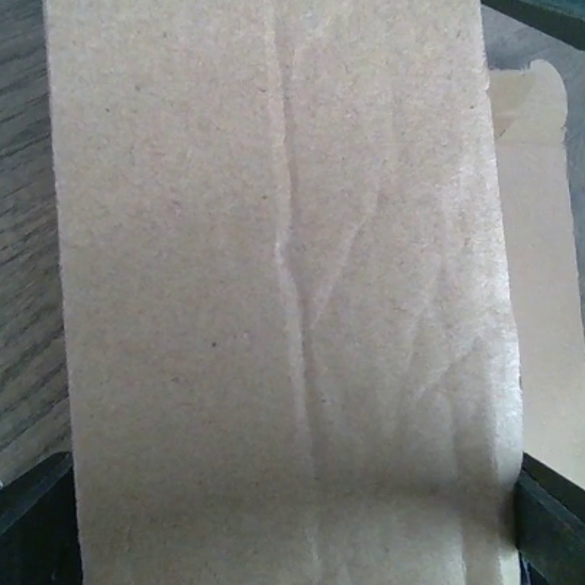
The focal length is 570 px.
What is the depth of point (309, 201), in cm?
7.5
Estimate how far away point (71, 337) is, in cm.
7.2
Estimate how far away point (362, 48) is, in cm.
7.6
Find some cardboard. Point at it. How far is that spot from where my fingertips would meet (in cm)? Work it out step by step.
Where the fingertips would meet: at (288, 483), depth ≈ 9.5 cm
Cardboard: at (293, 343), depth ≈ 7.4 cm
Ahead = object depth − fingertip depth = 7.4 − 9.5 = -2.1 cm
Right of the fingertips ≈ 0.1 cm
Down from the fingertips ≈ -2.6 cm
Distance = √(ahead² + right² + down²) = √((-2.1)² + 0.1² + (-2.6)²) = 3.3 cm
